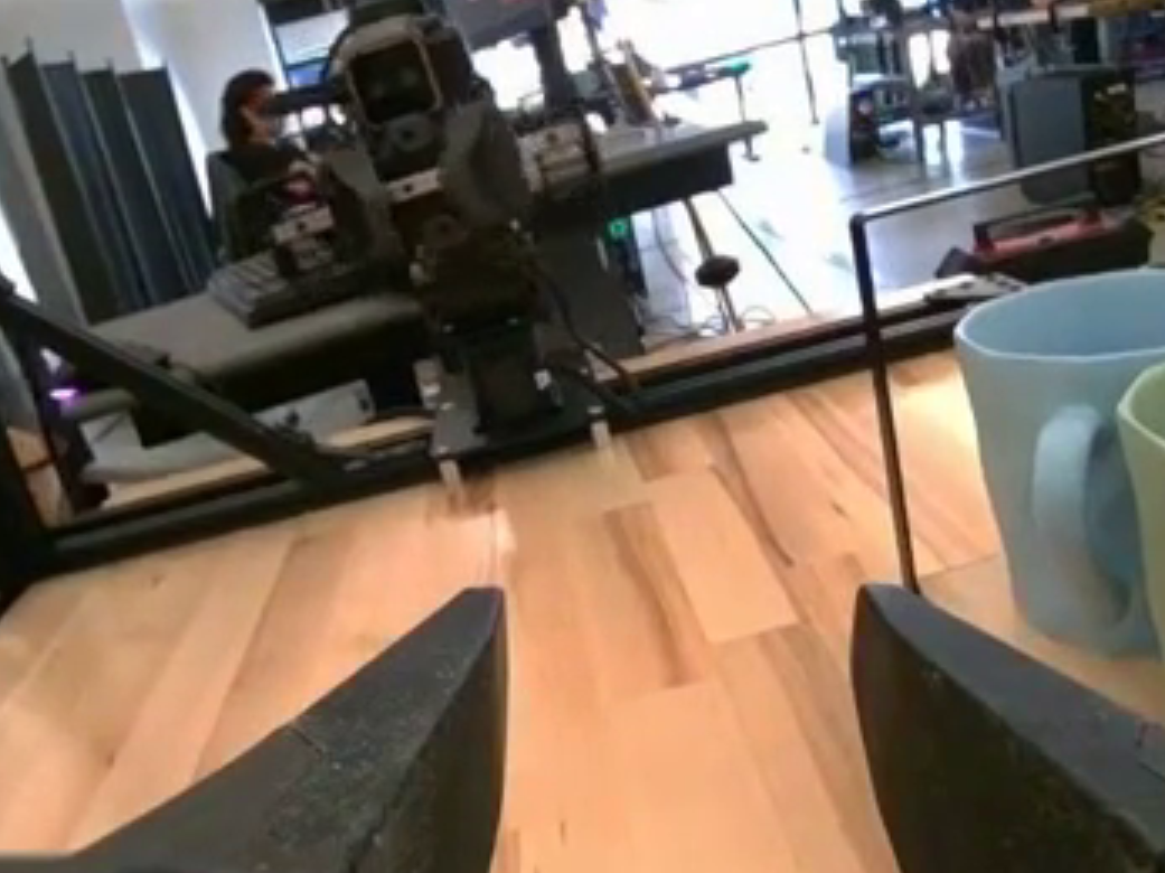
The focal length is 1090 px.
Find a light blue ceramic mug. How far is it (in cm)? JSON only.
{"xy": [1055, 330], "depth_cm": 35.5}
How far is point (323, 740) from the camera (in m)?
0.071
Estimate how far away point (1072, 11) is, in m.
3.926
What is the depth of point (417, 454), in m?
0.766
